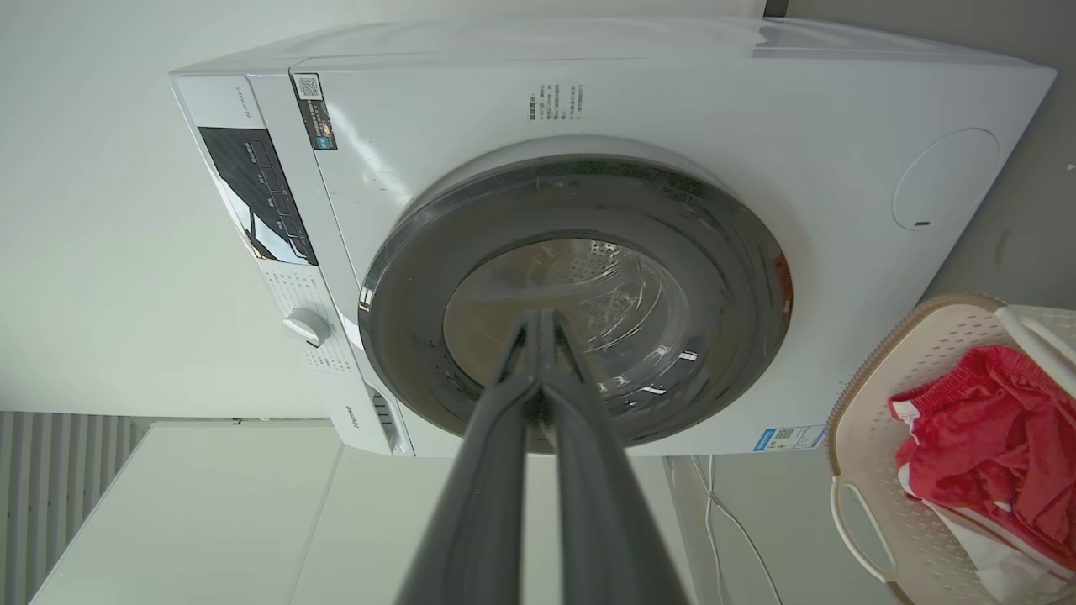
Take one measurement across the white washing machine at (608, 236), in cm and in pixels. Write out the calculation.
Real span ≈ 80.8 cm
Edge pixels: (242, 236), (958, 236)
Span in pixels = 958 - 242 = 716 px
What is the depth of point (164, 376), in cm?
143.4
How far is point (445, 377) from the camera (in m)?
0.552
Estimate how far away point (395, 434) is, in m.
0.673
